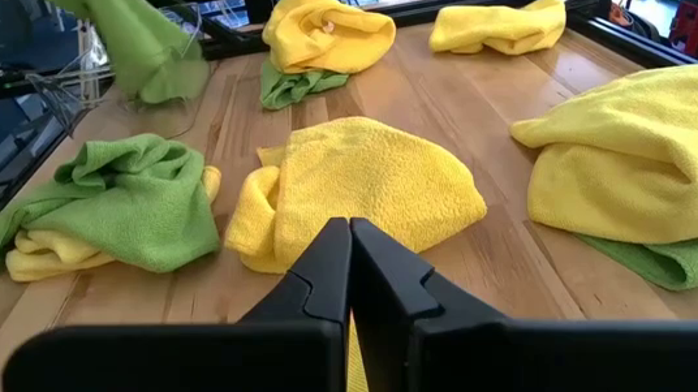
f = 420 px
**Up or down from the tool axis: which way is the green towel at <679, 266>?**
Down.

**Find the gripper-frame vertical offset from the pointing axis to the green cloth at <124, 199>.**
9.1 centimetres down.

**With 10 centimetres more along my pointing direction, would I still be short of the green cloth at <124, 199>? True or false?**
True.

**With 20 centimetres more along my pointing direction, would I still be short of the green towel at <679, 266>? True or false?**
False.

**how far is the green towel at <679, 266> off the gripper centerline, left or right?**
21.3 centimetres to the right.

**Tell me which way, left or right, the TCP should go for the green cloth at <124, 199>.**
Left.

